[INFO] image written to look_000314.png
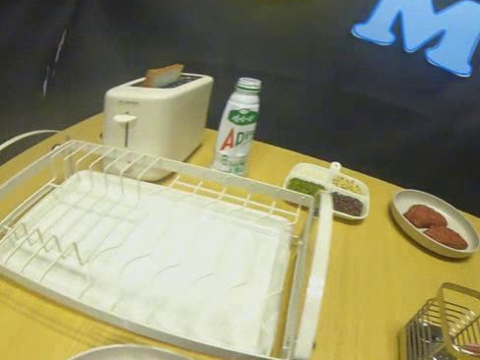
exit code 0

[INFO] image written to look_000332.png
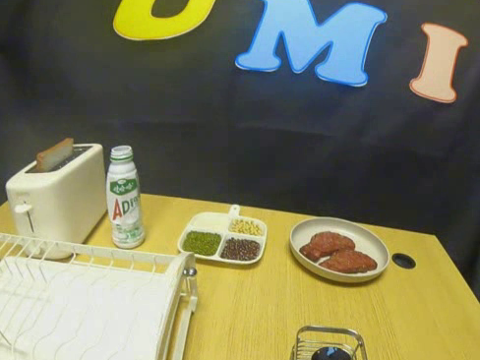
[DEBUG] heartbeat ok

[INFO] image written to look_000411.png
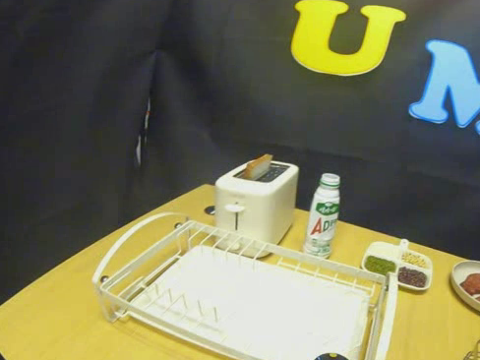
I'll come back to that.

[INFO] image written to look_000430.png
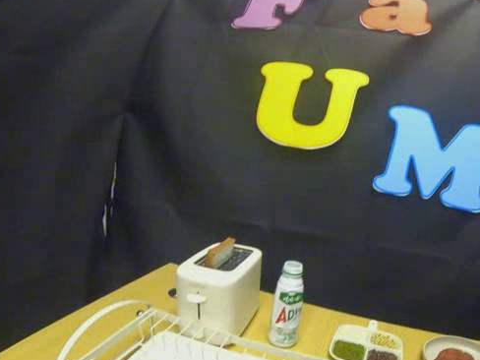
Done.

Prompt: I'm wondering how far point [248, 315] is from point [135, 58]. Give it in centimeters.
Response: 110.8

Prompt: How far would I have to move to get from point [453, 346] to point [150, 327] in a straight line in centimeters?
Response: 66.4

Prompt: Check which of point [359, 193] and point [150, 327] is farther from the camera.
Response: point [359, 193]

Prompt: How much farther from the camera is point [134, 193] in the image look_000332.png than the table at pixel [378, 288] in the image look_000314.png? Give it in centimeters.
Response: 17.5

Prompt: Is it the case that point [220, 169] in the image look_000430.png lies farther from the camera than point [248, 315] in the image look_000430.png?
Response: yes

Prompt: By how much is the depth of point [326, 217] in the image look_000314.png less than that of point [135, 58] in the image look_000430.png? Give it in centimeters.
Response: 87.2

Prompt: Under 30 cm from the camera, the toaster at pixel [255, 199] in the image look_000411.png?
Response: no

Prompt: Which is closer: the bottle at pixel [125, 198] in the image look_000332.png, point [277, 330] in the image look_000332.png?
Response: point [277, 330] in the image look_000332.png

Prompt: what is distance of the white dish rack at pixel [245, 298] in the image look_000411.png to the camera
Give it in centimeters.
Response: 49.2

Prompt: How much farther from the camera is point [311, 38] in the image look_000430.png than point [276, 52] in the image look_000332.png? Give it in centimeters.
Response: 18.7

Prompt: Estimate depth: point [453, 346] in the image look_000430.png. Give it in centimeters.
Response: 50.4

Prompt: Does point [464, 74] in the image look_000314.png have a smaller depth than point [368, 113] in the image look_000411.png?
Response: yes

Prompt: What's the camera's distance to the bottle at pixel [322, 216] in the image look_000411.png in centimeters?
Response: 59.8

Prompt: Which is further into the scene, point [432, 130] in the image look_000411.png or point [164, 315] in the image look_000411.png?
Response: point [432, 130] in the image look_000411.png

